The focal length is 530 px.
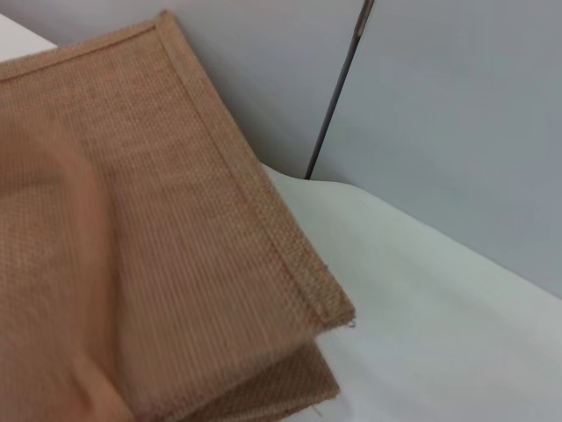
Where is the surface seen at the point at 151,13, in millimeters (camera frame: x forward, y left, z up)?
(368, 93, 136)

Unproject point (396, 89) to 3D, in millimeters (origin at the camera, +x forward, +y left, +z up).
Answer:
(304, -62, 70)

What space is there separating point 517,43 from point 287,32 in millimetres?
128

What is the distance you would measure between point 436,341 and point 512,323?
0.054 m

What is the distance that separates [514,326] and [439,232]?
76 millimetres

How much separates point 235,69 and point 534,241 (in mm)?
221

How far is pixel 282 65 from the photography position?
1.097 ft

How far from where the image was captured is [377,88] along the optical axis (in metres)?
0.310

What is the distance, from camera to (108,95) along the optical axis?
1.159ft

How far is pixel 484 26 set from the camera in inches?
9.93

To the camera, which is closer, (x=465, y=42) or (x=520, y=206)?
(x=465, y=42)

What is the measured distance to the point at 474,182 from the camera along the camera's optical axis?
32.3cm

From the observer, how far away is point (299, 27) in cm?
30.7

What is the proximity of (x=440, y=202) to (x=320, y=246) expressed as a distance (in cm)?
8.4

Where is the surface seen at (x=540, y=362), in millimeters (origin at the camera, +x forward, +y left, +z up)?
(326, -154, -91)

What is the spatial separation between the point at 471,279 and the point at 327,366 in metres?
0.122

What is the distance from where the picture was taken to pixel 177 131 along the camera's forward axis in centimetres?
33.4

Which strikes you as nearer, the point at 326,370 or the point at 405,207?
the point at 326,370

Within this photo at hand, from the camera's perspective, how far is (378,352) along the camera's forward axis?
1.024 feet

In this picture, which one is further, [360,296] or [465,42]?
[360,296]

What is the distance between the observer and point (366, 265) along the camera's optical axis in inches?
13.59
